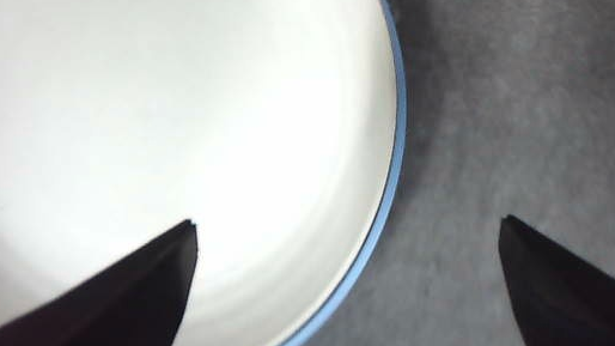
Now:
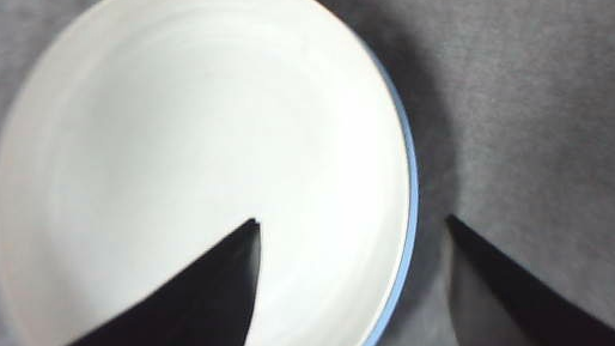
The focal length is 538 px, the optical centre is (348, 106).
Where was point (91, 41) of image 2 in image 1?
out of view
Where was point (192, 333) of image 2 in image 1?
on the gripper
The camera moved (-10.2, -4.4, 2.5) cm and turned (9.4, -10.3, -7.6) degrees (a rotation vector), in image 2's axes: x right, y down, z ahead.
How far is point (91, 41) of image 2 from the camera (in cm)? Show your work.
In image 1: out of view, so can't triangulate
Estimated depth ≈ 28.4 cm
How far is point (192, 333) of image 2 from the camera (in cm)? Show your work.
In image 1: it moves with the camera, so can't triangulate
Estimated depth ≈ 8.3 cm
